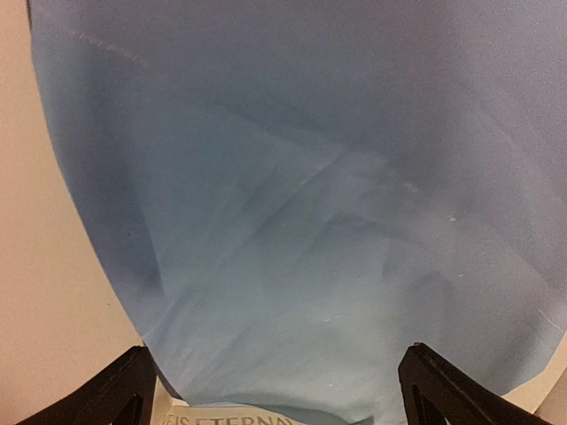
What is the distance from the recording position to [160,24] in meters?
0.088

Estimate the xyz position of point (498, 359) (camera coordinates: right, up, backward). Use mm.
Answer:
(162, -107, -165)

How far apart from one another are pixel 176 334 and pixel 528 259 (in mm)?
197

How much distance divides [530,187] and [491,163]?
33 mm

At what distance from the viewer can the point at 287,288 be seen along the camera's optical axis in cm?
13.0

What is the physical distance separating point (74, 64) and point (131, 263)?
0.088 metres

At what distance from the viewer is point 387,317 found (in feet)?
0.458

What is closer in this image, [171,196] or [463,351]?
[171,196]

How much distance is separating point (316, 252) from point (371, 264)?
0.026m

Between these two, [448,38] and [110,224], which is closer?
[448,38]

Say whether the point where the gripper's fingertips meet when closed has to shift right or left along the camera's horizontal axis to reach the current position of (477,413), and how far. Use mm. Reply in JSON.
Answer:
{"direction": "right", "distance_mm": 49}

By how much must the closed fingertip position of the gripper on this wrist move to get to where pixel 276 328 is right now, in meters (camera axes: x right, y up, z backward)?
(-0.002, -0.004, -0.045)

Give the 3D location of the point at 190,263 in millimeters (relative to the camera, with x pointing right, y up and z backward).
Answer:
(-37, -21, -124)

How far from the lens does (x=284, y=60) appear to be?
0.311 feet

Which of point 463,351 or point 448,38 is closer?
point 448,38

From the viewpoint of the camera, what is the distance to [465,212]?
0.119 meters

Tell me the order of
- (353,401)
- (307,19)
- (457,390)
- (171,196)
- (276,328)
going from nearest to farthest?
1. (457,390)
2. (307,19)
3. (171,196)
4. (276,328)
5. (353,401)

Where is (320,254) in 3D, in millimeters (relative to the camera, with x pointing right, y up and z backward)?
(18, -17, -124)

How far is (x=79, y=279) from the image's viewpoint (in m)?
0.128

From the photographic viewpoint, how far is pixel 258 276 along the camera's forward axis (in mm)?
127

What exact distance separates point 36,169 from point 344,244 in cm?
13.9

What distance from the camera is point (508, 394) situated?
0.192 metres

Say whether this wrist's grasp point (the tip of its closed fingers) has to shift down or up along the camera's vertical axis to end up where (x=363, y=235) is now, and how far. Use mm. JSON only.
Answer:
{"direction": "up", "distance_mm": 42}

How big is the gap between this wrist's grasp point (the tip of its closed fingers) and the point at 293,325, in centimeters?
4.5

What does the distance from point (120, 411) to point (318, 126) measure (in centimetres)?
11.4

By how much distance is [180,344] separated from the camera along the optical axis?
14.4cm

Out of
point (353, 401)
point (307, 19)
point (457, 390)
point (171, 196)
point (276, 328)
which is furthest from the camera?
point (353, 401)
